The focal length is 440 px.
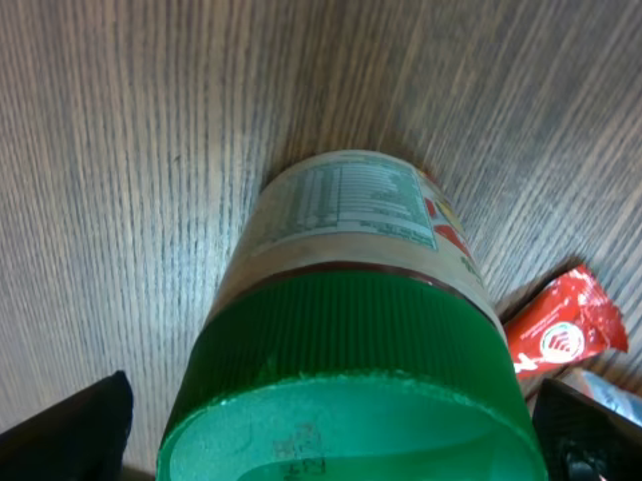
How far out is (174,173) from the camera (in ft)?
0.445

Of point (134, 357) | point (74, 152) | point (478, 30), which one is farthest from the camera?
point (134, 357)

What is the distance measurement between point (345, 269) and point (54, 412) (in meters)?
0.055

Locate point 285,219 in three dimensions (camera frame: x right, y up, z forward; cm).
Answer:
(-0.8, 0.5, 9.7)

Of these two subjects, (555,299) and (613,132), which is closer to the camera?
(613,132)

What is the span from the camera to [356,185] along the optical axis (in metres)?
0.104

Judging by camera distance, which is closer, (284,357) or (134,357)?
(284,357)

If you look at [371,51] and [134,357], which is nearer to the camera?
[371,51]

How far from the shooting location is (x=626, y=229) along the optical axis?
134 millimetres

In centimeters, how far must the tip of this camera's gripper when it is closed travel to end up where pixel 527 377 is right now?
11.4

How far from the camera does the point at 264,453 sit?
0.069m

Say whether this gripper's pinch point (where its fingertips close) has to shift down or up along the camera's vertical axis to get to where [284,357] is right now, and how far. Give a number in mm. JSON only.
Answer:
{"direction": "up", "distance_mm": 18}

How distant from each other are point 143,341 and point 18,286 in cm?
5.0

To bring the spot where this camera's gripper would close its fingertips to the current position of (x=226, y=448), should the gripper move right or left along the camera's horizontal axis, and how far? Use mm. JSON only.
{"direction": "left", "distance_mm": 17}

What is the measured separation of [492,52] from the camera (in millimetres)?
110

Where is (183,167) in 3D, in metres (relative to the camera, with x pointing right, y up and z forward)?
(-0.042, 0.022, 0.134)

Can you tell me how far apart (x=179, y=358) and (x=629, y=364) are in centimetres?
18.1

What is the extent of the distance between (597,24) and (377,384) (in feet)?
0.346

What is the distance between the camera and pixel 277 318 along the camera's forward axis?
0.230 feet

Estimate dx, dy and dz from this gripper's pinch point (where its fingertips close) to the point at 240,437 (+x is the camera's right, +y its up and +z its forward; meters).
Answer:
(-0.015, 0.004, -0.028)

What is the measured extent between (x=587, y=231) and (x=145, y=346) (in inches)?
6.69

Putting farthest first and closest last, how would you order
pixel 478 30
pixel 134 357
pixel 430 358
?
pixel 134 357 > pixel 478 30 > pixel 430 358

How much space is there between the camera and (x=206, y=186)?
137 mm

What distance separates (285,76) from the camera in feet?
0.385

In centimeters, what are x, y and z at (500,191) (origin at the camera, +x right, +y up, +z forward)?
(5.5, 1.5, 13.1)

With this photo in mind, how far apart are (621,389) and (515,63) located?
143 mm

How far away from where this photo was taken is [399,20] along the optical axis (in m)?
0.108
